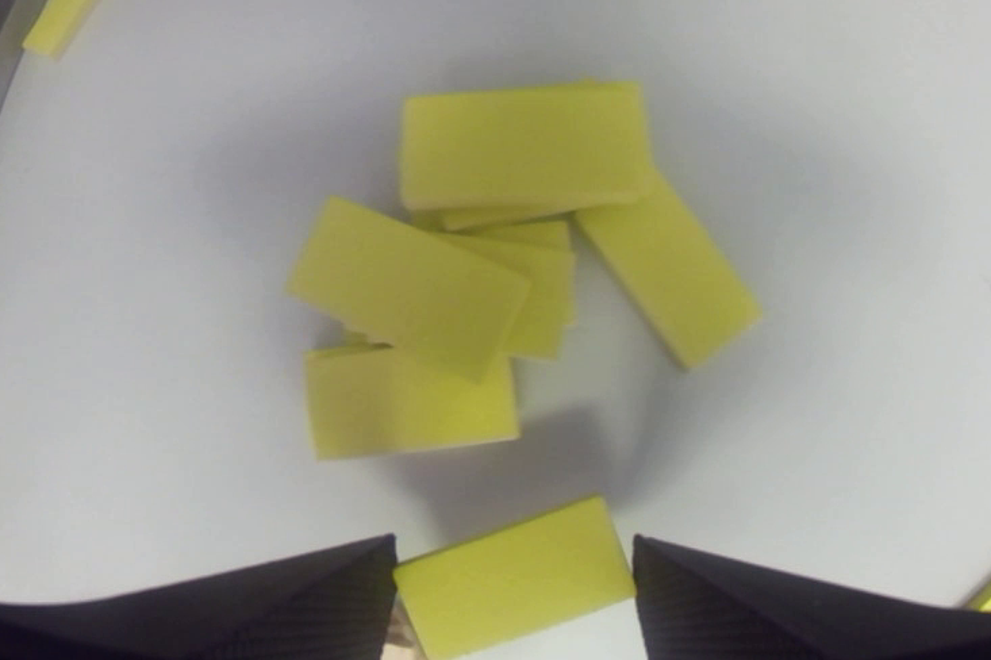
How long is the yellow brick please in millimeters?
49 millimeters
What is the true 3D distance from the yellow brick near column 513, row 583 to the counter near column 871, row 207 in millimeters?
123 millimeters
